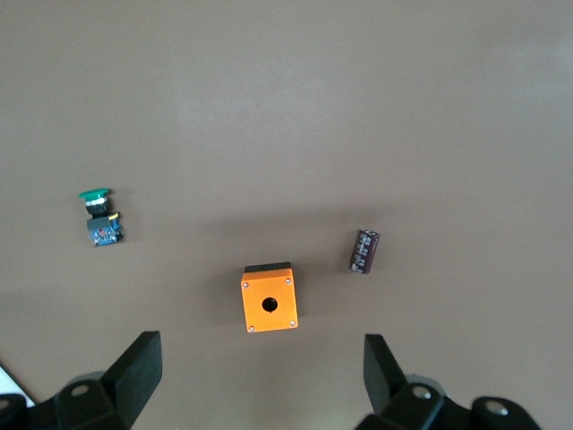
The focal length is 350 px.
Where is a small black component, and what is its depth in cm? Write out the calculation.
Location: (363, 251)
Edge pixels: (358, 272), (370, 230)
Span in pixels = sqrt((370 - 358)**2 + (272 - 230)**2) = 44 px
Actual span ~ 6.6 cm
Distance from the camera = focal length * actual span / span in pixels = 350 * 6.6 / 44 = 52.5 cm
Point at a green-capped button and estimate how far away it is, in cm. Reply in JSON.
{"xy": [100, 218], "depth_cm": 48.6}
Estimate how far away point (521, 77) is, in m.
0.497
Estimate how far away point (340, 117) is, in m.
0.498
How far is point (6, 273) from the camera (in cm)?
52.2
